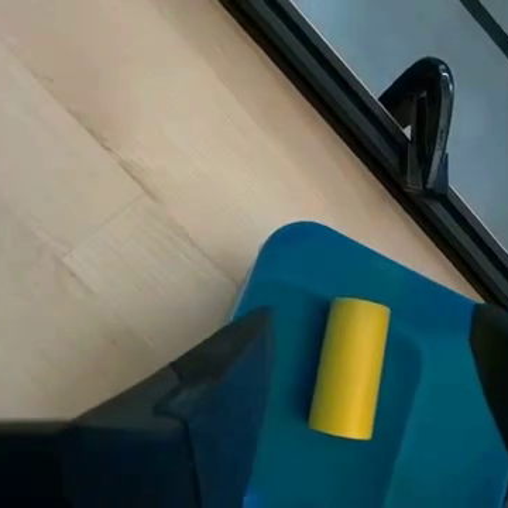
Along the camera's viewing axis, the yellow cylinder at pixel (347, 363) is 215 mm out.
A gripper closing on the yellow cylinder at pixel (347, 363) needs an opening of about 31 mm.
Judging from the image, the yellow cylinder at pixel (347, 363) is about 64 mm long.
